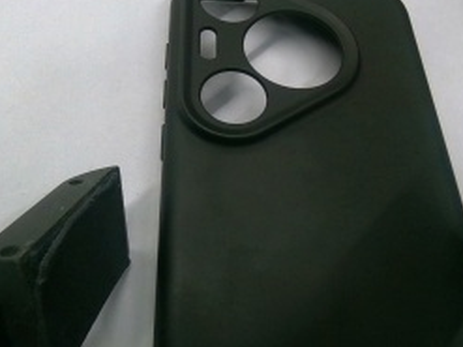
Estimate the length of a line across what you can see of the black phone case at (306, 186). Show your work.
Physical size ~ 7.5 cm
Edges: (164, 186), (456, 186)
Size in pixels = 456 - 164 = 292 px
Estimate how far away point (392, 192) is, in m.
0.103
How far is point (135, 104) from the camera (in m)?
0.117
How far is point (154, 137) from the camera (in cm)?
11.3
